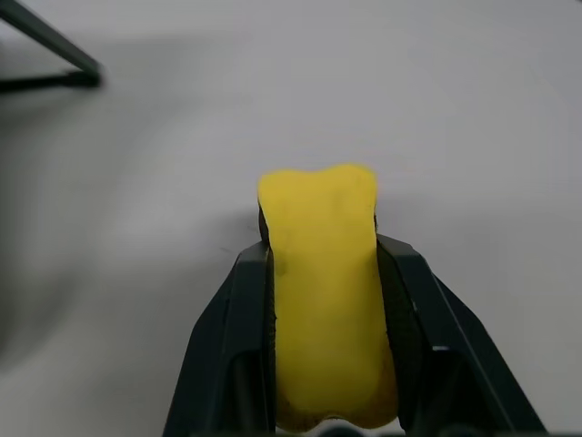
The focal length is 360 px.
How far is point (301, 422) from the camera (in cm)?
7.4
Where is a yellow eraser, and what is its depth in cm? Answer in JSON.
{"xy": [323, 291], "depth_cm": 8.3}
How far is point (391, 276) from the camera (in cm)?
7.8
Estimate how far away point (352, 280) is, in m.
0.08
